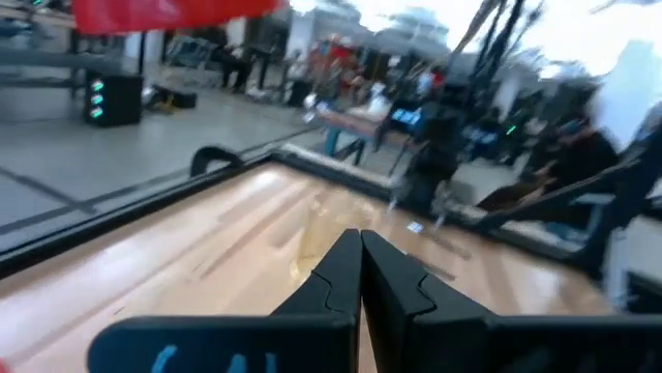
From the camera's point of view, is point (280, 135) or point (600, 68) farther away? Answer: Point (280, 135).
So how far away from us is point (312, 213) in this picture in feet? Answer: 1.3 ft.
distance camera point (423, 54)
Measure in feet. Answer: 13.1 ft.
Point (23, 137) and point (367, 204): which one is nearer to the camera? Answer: Point (367, 204).
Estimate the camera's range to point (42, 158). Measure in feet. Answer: 7.1 ft.
